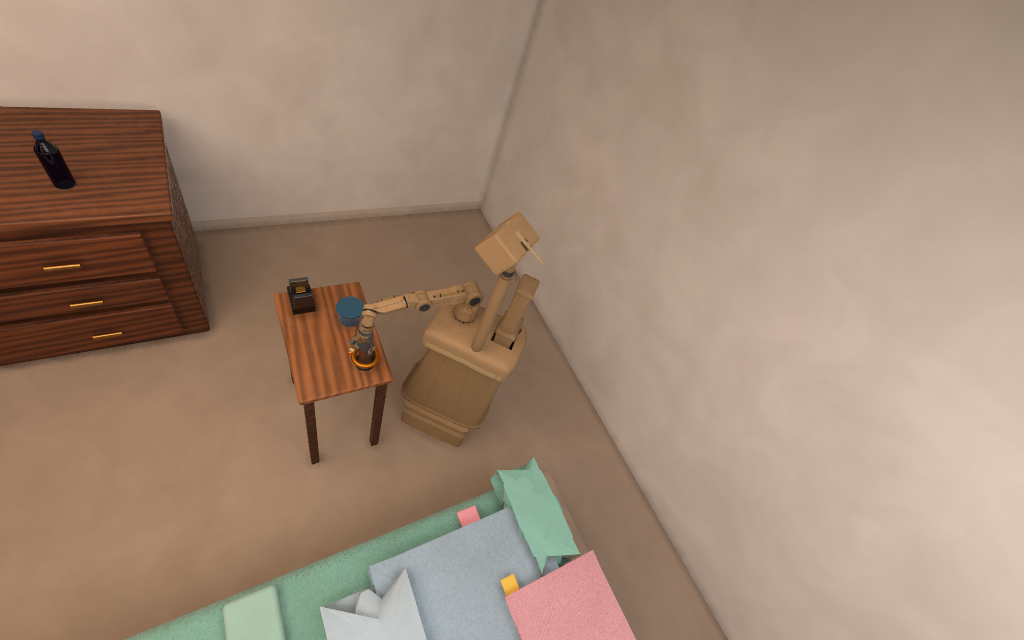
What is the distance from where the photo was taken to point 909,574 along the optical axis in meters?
1.72

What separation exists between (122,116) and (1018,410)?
3.87 meters

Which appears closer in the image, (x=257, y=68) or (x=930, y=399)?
(x=930, y=399)

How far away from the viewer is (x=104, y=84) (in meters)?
2.33

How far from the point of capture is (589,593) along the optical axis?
1.80m

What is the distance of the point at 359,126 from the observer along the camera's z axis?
3093mm

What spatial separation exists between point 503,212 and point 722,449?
2.46 metres

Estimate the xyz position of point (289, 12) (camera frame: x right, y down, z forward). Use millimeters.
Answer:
(-1171, -1618, 2422)

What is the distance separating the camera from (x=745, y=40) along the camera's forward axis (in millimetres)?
1882

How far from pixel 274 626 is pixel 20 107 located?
2637mm

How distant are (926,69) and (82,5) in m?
3.34

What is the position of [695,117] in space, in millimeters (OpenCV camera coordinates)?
(855, -943, 2144)

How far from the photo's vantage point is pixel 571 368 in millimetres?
3411

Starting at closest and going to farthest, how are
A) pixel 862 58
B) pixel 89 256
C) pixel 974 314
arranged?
pixel 974 314, pixel 862 58, pixel 89 256

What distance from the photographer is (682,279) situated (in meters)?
2.38

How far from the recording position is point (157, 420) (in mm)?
2417

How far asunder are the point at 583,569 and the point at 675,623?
1147 millimetres

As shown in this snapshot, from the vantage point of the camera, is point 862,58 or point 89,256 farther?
point 89,256

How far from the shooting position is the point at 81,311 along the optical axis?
7.434 feet

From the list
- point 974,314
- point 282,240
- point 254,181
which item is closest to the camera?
point 974,314

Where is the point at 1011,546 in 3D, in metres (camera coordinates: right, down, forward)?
(1.583, 0.718, 1.459)

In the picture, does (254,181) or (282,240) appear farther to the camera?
(282,240)

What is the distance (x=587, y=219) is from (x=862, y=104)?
154.7 centimetres
